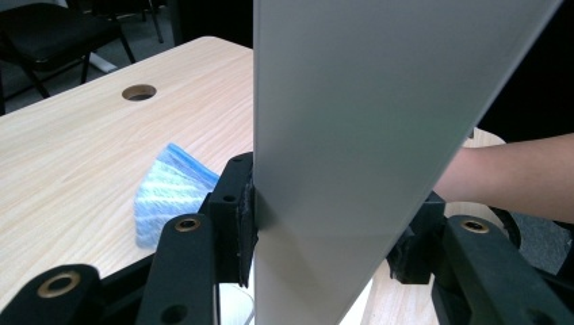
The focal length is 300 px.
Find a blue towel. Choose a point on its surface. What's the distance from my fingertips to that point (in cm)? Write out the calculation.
Where the fingertips would meet: pixel (311, 182), depth ≈ 11.4 cm
Blue towel: pixel (178, 183), depth ≈ 26.3 cm
Forward = object depth − fingertip depth = 26.3 − 11.4 = 14.9 cm
Right of the fingertips ≈ -10.7 cm
Down from the fingertips ≈ 1.1 cm
Straight-line distance = √(forward² + right² + down²) = √(14.9² + (-10.7)² + 1.1²) = 18.4 cm
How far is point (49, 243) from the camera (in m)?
0.262
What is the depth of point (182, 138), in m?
0.382
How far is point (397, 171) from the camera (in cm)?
6.6
